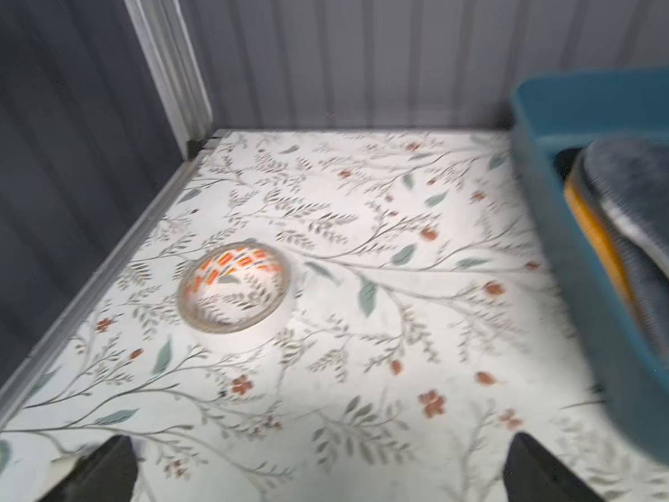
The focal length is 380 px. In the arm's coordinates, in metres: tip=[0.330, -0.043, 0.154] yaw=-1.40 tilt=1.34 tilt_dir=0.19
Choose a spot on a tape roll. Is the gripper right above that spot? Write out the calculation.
Tape roll: at (238, 290)
Where the gripper would land: below the picture
Gap right in the picture ≈ -0.079 m
Gap up in the picture ≈ 0.178 m
Picture right, in the arm's axes = (cos(yaw), sin(yaw)) = (cos(-1.40), sin(-1.40)) = (0.170, -0.985)
Picture up, in the arm's axes = (-sin(yaw), cos(yaw)) = (0.985, 0.170)
Move = gap right × picture right + gap up × picture up = -0.079 × (0.170, -0.985) + 0.178 × (0.985, 0.170) = (0.162, 0.108) m
Target = tip + move = (0.330, -0.043) + (0.162, 0.108) = (0.492, 0.065) m
Length of the move = √(0.162² + 0.108²) = 0.195 m
Lined up (within 0.02 m)? 0.195 ≥ 0.02, so no
